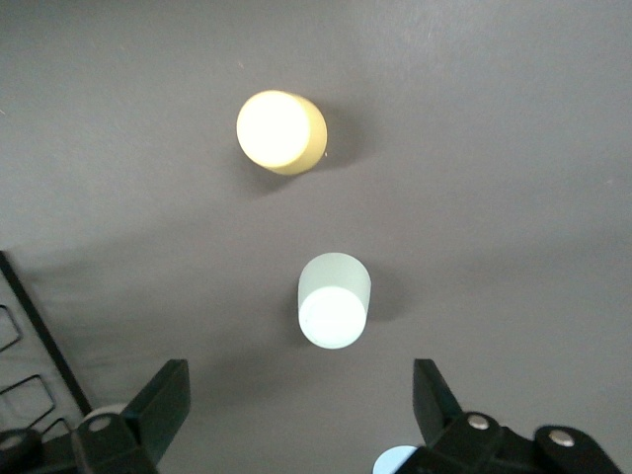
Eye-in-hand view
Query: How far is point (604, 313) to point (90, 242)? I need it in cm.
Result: The distance is about 54.8 cm.
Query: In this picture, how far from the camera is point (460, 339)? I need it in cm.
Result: The camera is 41.0 cm from point (460, 339).
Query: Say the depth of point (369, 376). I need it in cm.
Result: Somewhere near 42.3 cm.
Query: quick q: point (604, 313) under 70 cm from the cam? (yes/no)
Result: yes
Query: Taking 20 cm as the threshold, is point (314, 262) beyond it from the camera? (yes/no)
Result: yes
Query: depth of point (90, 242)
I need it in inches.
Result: Its depth is about 15.8 in.
